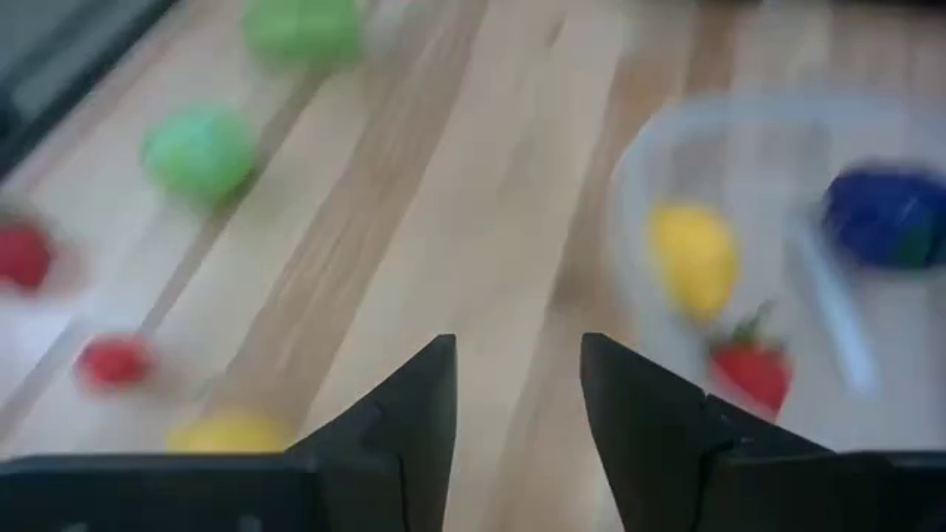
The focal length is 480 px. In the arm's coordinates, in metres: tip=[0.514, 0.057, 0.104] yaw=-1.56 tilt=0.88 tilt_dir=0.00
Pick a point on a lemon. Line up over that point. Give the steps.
Lemon: pixel (695, 244)
Where the gripper would land: (497, 442)
Offset right in the image ≈ 0.081 m
Offset up in the image ≈ 0.070 m
Image right, in the arm's axes = (cos(yaw), sin(yaw)) = (cos(-1.56), sin(-1.56)) = (0.011, -1.000)
Image up, in the arm's axes = (-sin(yaw), cos(yaw)) = (1.000, 0.011)
Move = offset right × image right + offset up × image up = 0.081 × (0.011, -1.000) + 0.070 × (1.000, 0.011) = (0.071, -0.080) m
New position = tip + move = (0.514, 0.057) + (0.071, -0.080) = (0.585, -0.023) m
Distance to move = √(0.071² + (-0.080)²) = 0.107 m
Lined up before moving (within 0.02 m)? 0.107 ≥ 0.02, so no
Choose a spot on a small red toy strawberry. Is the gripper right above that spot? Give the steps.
Small red toy strawberry: pixel (113, 364)
Where the gripper would land: (497, 442)
Offset right in the image ≈ -0.166 m
Offset up in the image ≈ 0.029 m
Image right, in the arm's axes = (cos(yaw), sin(yaw)) = (cos(-1.56), sin(-1.56)) = (0.011, -1.000)
Image up, in the arm's axes = (-sin(yaw), cos(yaw)) = (1.000, 0.011)
Move = offset right × image right + offset up × image up = -0.166 × (0.011, -1.000) + 0.029 × (1.000, 0.011) = (0.027, 0.166) m
New position = tip + move = (0.514, 0.057) + (0.027, 0.166) = (0.541, 0.223) m
Distance to move = √(0.027² + 0.166²) = 0.168 m
Lined up (within 0.02 m)? 0.168 ≥ 0.02, so no
